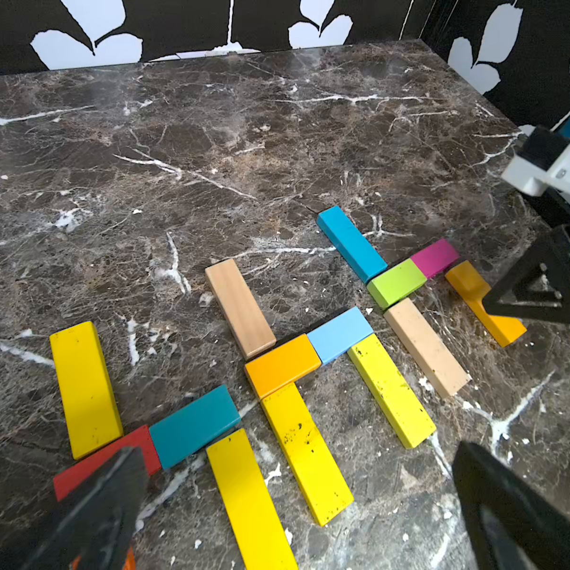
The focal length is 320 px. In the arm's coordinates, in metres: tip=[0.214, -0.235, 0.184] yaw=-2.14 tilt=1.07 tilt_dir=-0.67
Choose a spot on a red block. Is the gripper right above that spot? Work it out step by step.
Red block: pixel (63, 479)
Where the gripper would land: (252, 483)
Gap right in the picture ~ -0.121 m
Gap up in the picture ~ 0.001 m
Picture right, in the arm's axes = (cos(yaw), sin(yaw)) = (cos(-2.14), sin(-2.14)) = (-0.539, -0.842)
Picture up, in the arm's axes = (-sin(yaw), cos(yaw)) = (0.842, -0.539)
Move = gap right * picture right + gap up * picture up = -0.121 * (-0.539, -0.842) + 0.001 * (0.842, -0.539) = (0.066, 0.101) m
Goal = tip + move = (0.214, -0.235) + (0.066, 0.101) = (0.280, -0.134) m
Distance to move = sqrt(0.066**2 + 0.101**2) = 0.121 m
Lined up (within 0.02 m)? 0.121 >= 0.02, so no
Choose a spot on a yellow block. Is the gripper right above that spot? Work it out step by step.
Yellow block: pixel (89, 402)
Where the gripper would land: (252, 483)
Gap right in the picture ~ -0.121 m
Gap up in the picture ~ 0.046 m
Picture right, in the arm's axes = (cos(yaw), sin(yaw)) = (cos(-2.14), sin(-2.14)) = (-0.539, -0.842)
Picture up, in the arm's axes = (-sin(yaw), cos(yaw)) = (0.842, -0.539)
Move = gap right * picture right + gap up * picture up = -0.121 * (-0.539, -0.842) + 0.046 * (0.842, -0.539) = (0.104, 0.077) m
Goal = tip + move = (0.214, -0.235) + (0.104, 0.077) = (0.318, -0.158) m
Distance to move = sqrt(0.104**2 + 0.077**2) = 0.129 m
Lined up (within 0.02 m)? 0.129 >= 0.02, so no
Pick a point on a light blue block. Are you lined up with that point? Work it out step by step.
Light blue block: pixel (332, 339)
Where the gripper would land: (252, 483)
Gap right in the picture ~ 0.064 m
Gap up in the picture ~ 0.105 m
Picture right, in the arm's axes = (cos(yaw), sin(yaw)) = (cos(-2.14), sin(-2.14)) = (-0.539, -0.842)
Picture up, in the arm's axes = (-sin(yaw), cos(yaw)) = (0.842, -0.539)
Move = gap right * picture right + gap up * picture up = 0.064 * (-0.539, -0.842) + 0.105 * (0.842, -0.539) = (0.054, -0.110) m
Goal = tip + move = (0.214, -0.235) + (0.054, -0.110) = (0.268, -0.345) m
Distance to move = sqrt(0.054**2 + (-0.110)**2) = 0.123 m
Lined up (within 0.02 m)? 0.123 >= 0.02, so no
